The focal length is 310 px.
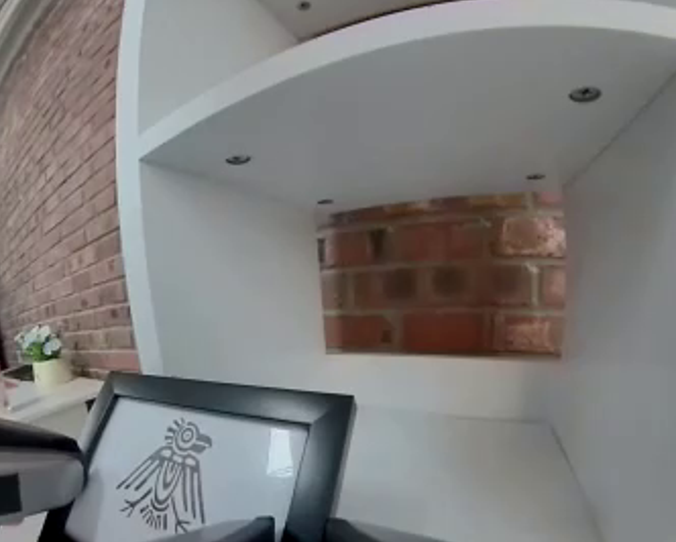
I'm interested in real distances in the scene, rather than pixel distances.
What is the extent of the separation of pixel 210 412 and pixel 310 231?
0.258 metres

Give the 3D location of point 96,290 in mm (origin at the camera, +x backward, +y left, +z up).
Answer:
(-703, 654, -14)

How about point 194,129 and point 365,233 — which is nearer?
point 194,129

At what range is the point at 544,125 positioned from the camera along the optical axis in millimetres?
159

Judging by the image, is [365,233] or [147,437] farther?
[365,233]

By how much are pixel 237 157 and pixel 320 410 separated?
15.7 cm

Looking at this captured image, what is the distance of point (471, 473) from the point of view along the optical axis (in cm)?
19.5

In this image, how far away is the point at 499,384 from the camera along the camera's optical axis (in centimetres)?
29.3

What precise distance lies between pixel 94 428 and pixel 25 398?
80.5 centimetres

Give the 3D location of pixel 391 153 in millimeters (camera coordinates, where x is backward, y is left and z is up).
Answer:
(-209, -36, 78)

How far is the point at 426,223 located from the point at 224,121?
1.033ft

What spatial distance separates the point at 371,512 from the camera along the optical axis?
0.522 feet

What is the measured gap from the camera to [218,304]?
20.4 centimetres

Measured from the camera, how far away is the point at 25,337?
61.2cm

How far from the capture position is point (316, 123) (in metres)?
0.162

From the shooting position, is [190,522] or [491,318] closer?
[190,522]

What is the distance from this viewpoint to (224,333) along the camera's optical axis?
20.7cm

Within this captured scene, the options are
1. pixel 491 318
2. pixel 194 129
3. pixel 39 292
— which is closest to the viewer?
pixel 194 129

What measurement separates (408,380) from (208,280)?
24.2 cm

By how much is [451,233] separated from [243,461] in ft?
1.216

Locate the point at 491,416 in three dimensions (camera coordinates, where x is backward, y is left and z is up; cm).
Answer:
(-28.9, -17.0, -14.5)

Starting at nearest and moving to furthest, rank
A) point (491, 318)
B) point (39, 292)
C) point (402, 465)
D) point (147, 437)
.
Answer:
point (147, 437), point (402, 465), point (491, 318), point (39, 292)

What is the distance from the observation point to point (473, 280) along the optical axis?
1.272ft
